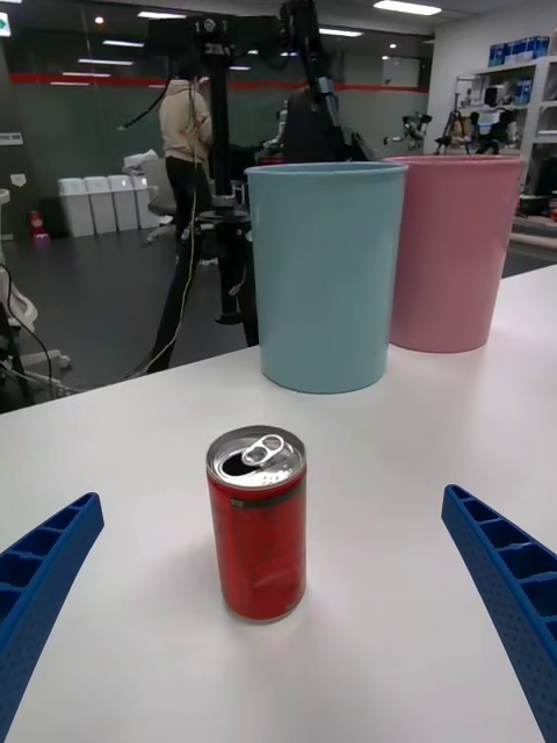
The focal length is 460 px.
Width of the can please. Measure in mm.
49 mm
What size is the can along its longest edge, in mm?
111 mm
which of the blue bin at pixel <325, 279> and the pink bin at pixel <448, 255> does the camera see from farther away
the pink bin
